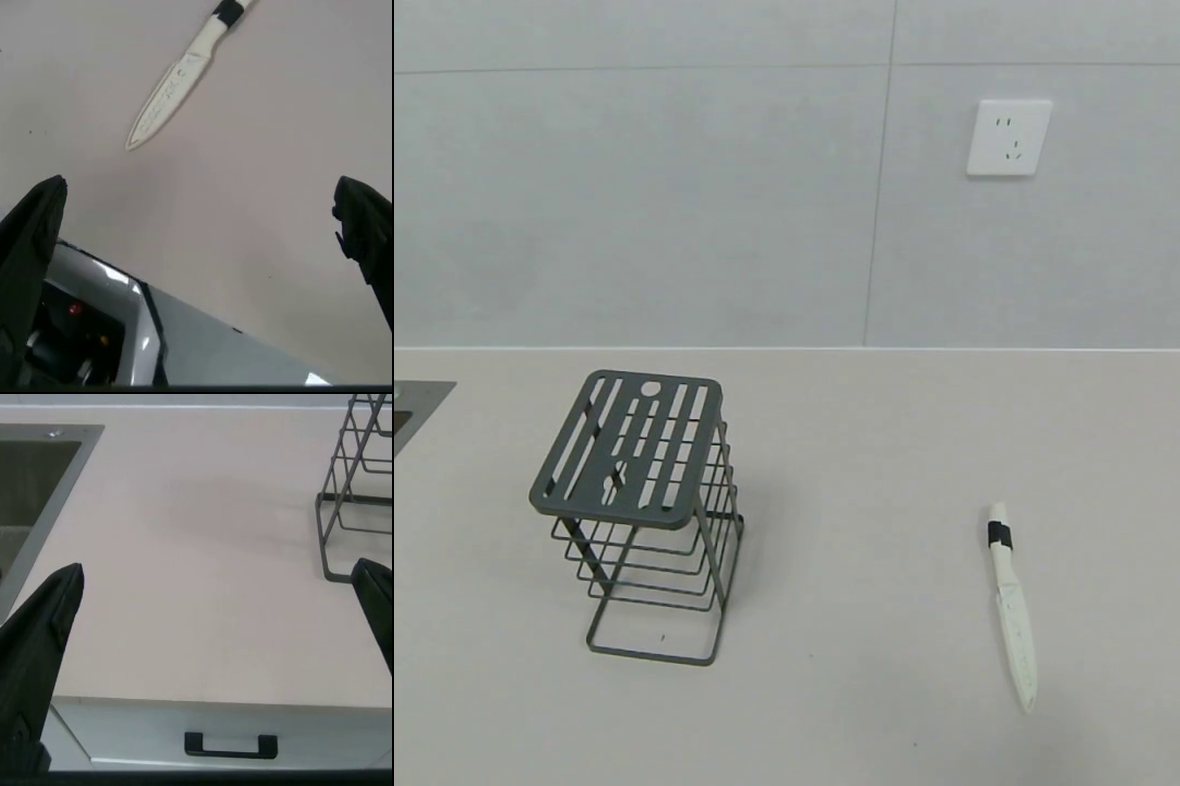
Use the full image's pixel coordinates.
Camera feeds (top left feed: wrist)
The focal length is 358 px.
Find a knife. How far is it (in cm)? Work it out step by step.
Location: (180, 81)
Opposite edges: (174, 62), (198, 81)
Size in the image = √((198 − 174)² + (81 − 62)²) = 31 px
True size ≈ 2.8 cm
Depth = focal length × true size / size in the image = 358 × 2.8 / 31 = 32.3 cm
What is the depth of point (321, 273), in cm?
27.7
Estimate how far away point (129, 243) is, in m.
0.30
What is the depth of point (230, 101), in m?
0.32
